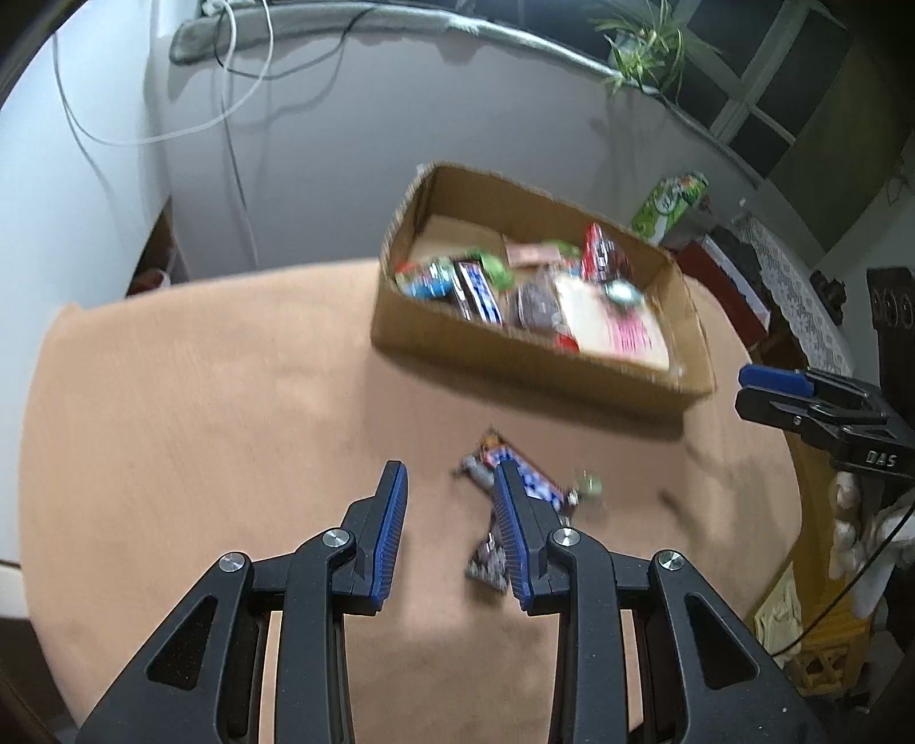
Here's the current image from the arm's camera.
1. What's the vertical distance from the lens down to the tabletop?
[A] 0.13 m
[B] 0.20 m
B
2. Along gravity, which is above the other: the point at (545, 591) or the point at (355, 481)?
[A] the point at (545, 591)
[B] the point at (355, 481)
A
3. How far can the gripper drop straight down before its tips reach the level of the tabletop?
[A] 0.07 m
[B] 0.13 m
A
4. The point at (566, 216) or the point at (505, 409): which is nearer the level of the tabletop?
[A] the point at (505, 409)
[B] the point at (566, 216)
A
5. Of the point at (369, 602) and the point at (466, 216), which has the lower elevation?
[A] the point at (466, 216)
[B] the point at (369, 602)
A
